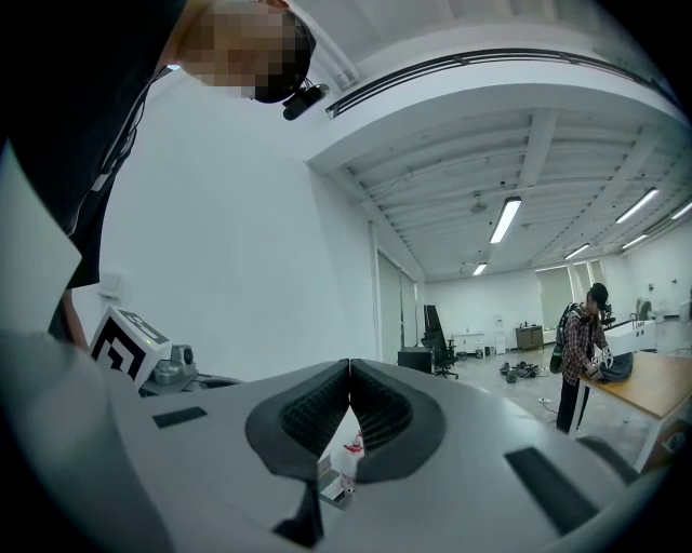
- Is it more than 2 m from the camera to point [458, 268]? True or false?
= True
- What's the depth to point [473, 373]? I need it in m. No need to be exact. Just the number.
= 3.0
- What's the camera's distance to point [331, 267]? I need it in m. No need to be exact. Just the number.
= 1.2
